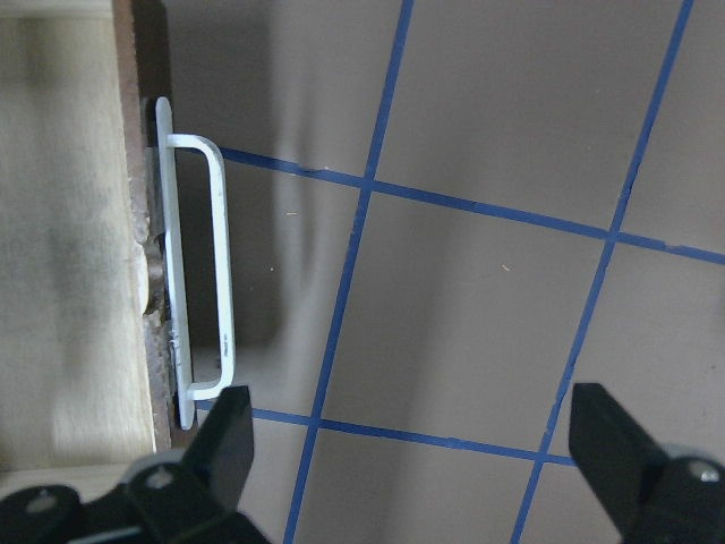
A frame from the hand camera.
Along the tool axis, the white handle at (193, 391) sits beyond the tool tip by 16.1 centimetres.
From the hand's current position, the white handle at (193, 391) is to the left.
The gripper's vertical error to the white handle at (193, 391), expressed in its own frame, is 7.3 centimetres down.
